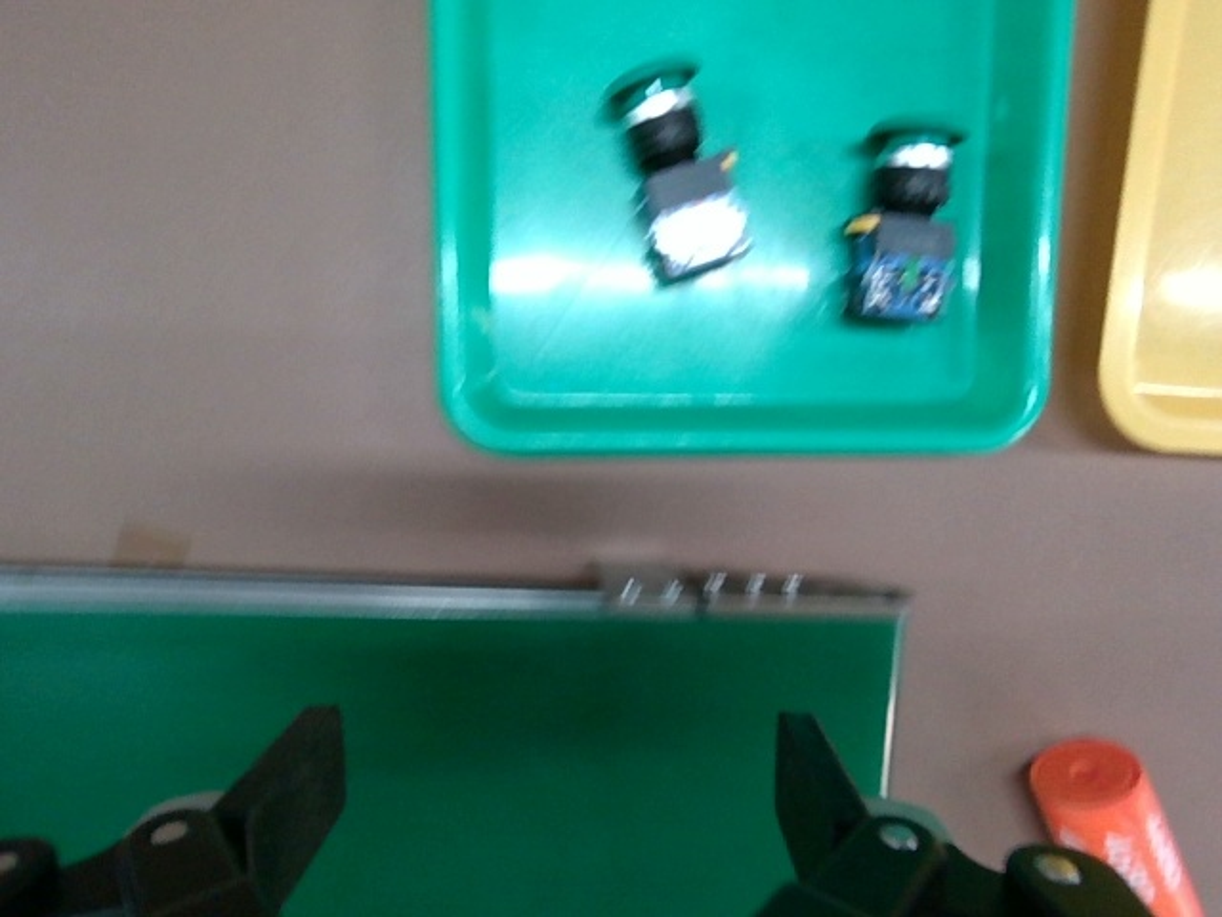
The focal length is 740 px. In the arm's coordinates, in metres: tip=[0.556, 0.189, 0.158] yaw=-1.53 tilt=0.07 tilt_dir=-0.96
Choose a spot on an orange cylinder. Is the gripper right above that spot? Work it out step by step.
Orange cylinder: pixel (1093, 788)
Where the gripper would land: (566, 612)
Error right in the image ≈ 0.233 m
Error up in the image ≈ -0.101 m
Image right, in the arm's axes = (cos(yaw), sin(yaw)) = (cos(-1.53), sin(-1.53)) = (0.041, -0.999)
Image up, in the arm's axes = (-sin(yaw), cos(yaw)) = (0.999, 0.041)
Move = error right × image right + error up × image up = 0.233 × (0.041, -0.999) + (-0.101) × (0.999, 0.041) = (-0.091, -0.237) m
New position = tip + move = (0.556, 0.189) + (-0.091, -0.237) = (0.465, -0.048) m
Distance to move = √((-0.091)² + (-0.237)²) = 0.254 m
Lined up (within 0.02 m)? 0.254 ≥ 0.02, so no
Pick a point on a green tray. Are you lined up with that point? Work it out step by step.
Green tray: pixel (566, 354)
Where the gripper would land: (566, 612)
Error right in the image ≈ 0.002 m
Error up in the image ≈ 0.093 m
Image right, in the arm's axes = (cos(yaw), sin(yaw)) = (cos(-1.53), sin(-1.53)) = (0.041, -0.999)
Image up, in the arm's axes = (-sin(yaw), cos(yaw)) = (0.999, 0.041)
Move = error right × image right + error up × image up = 0.002 × (0.041, -0.999) + 0.093 × (0.999, 0.041) = (0.093, 0.002) m
New position = tip + move = (0.556, 0.189) + (0.093, 0.002) = (0.649, 0.191) m
Distance to move = √(0.093² + 0.002²) = 0.093 m
Lined up (within 0.02 m)? 0.093 ≥ 0.02, so no
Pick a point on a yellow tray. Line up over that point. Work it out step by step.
Yellow tray: pixel (1159, 371)
Where the gripper would land: (566, 612)
Error right in the image ≈ 0.271 m
Error up in the image ≈ 0.085 m
Image right, in the arm's axes = (cos(yaw), sin(yaw)) = (cos(-1.53), sin(-1.53)) = (0.041, -0.999)
Image up, in the arm's axes = (-sin(yaw), cos(yaw)) = (0.999, 0.041)
Move = error right × image right + error up × image up = 0.271 × (0.041, -0.999) + 0.085 × (0.999, 0.041) = (0.096, -0.267) m
New position = tip + move = (0.556, 0.189) + (0.096, -0.267) = (0.652, -0.078) m
Distance to move = √(0.096² + (-0.267)²) = 0.284 m
Lined up before the move (within 0.02 m)? 0.284 ≥ 0.02, so no
